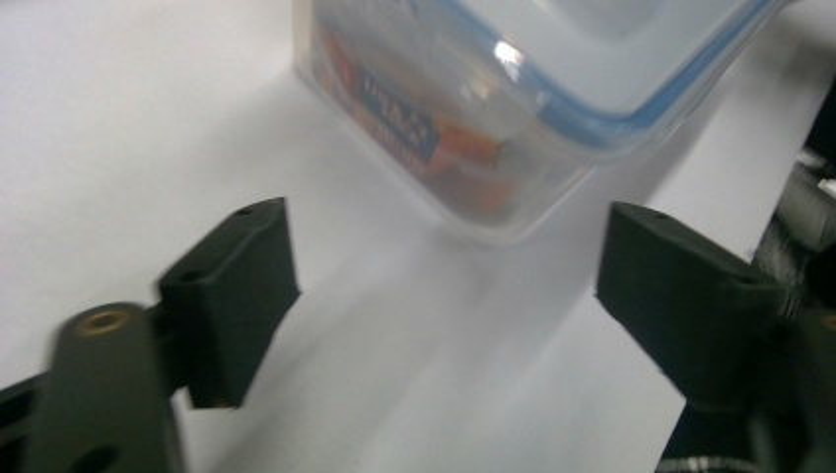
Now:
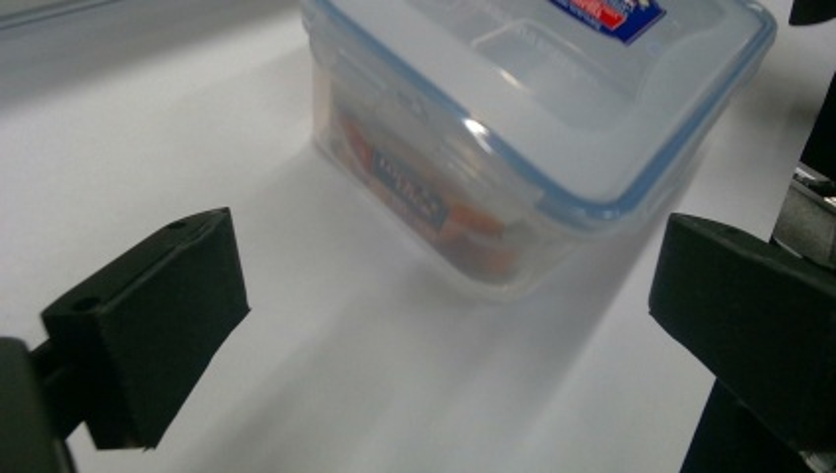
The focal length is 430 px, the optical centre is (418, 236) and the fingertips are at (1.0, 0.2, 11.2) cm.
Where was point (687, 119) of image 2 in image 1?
[709, 42]
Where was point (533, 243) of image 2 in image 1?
[532, 172]
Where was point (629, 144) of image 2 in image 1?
[647, 61]
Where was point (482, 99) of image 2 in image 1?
out of view
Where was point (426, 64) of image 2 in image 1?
out of view
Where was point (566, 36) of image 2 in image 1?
out of view
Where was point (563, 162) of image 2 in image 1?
[572, 69]
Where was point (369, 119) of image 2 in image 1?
[353, 26]
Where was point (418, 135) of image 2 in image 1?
[407, 42]
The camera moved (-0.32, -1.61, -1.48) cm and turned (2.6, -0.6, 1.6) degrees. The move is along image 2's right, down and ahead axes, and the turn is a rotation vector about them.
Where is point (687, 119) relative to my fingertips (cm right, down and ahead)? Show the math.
Match in image 1: (709, 42)
Lens distortion: small
With the camera's turn undone = (709, 42) rotated by (-2.6, 0.6, -1.6) degrees = (705, 56)
Parallax in y = 56 - 119 = -63 px
Pixels from centre = 56 - 236 = -180 px
Depth = (focal length * move down - pixels from centre * move ahead) / parallax = (430 * (-1.61) - (-180) * (-1.48)) / (-63) = (-692.3 - 266.4) / (-63) = -958.7 / (-63) = 15.2 cm
Right of the camera = (x - centre x) * depth / focal length = (687 - 418) * 15.2 / 430 = 9.5 cm
Down from the camera = (y - centre y) * depth / focal length = (119 - 236) * 15.2 / 430 = -4.1 cm
Offset = (right, down, depth) - fingertips = (9.5, -4.1, 15.2) - (1.0, 0.2, 11.2) = (8.5, -4.3, 4.0) cm
Between the fingers? no
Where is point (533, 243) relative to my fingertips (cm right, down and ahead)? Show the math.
Match in image 1: (532, 172)
Lens distortion: small
With the camera's turn undone = (532, 172) rotated by (-2.6, 0.6, -1.6) degrees = (535, 188)
Parallax in y = 188 - 243 = -55 px
Pixels from centre = 188 - 236 = -48 px
Depth = (focal length * move down - pixels from centre * move ahead) / parallax = (430 * (-1.61) - (-48) * (-1.48)) / (-55) = (-692.3 - 71.04) / (-55) = -763.34 / (-55) = 13.9 cm
Right of the camera = (x - centre x) * depth / focal length = (533 - 418) * 13.9 / 430 = 3.7 cm
Down from the camera = (y - centre y) * depth / focal length = (243 - 236) * 13.9 / 430 = 0.2 cm
Offset = (right, down, depth) - fingertips = (3.7, 0.2, 13.9) - (1.0, 0.2, 11.2) = (2.7, 0.0, 2.7) cm
Between the fingers? no
